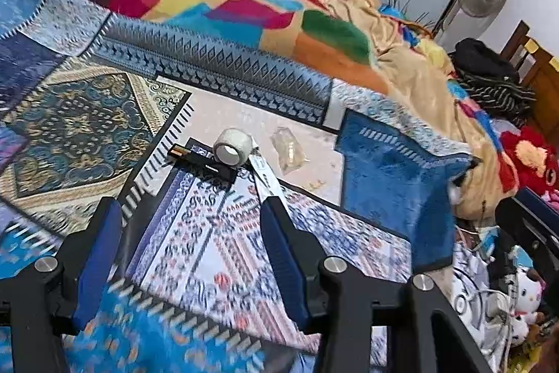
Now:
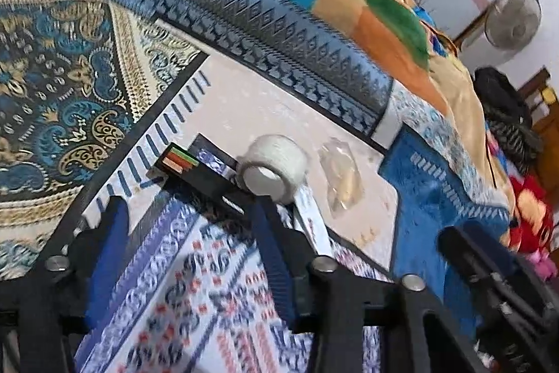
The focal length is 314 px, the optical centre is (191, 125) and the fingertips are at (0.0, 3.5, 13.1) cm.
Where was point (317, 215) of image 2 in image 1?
[269, 172]
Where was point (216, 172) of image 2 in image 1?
[202, 155]
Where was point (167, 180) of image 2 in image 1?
[176, 162]
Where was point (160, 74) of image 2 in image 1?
[164, 110]
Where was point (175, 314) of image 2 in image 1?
[188, 227]
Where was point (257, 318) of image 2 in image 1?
[237, 230]
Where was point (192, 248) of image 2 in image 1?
[193, 194]
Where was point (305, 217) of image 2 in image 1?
[261, 173]
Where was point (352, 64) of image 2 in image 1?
[296, 76]
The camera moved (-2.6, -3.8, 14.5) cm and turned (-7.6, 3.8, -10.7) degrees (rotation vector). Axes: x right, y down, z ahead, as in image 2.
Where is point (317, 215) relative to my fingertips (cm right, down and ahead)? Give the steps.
Match in image 1: (269, 172)
Lens distortion: too large to triangulate
Estimated depth ≈ 17.7 cm
Right of the camera ≈ 7.8 cm
Down from the camera ≈ 5.5 cm
From the fingertips = (right, down, depth) - fingertips = (7.8, 5.5, 17.7) - (0.0, 3.5, 13.1) = (7.8, 2.0, 4.6) cm
Between the fingers? no
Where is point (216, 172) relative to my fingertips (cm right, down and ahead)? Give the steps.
Match in image 1: (202, 155)
Lens distortion: small
Without the rotation = (202, 155) rotated by (7.6, -3.8, 10.7) degrees = (179, 113)
Parallax in y = 113 - 172 = -59 px
Pixels from centre = 113 - 125 = -12 px
Depth = (focal length × move down - pixels from centre × move ahead) / parallax = (314 × (-3.8) - (-12) × 14.5) / (-59) = (-1193.2 - (-174)) / (-59) = -1019.2 / (-59) = 17.3 cm
Right of the camera = (x - centre x) × depth / focal length = (216 - 191) × 17.3 / 314 = 1.4 cm
Down from the camera = (y - centre y) × depth / focal length = (172 - 125) × 17.3 / 314 = 2.6 cm
From the fingertips = (right, down, depth) - fingertips = (1.4, 2.6, 17.3) - (0.0, 3.5, 13.1) = (1.4, -0.9, 4.2) cm
Between the fingers? no
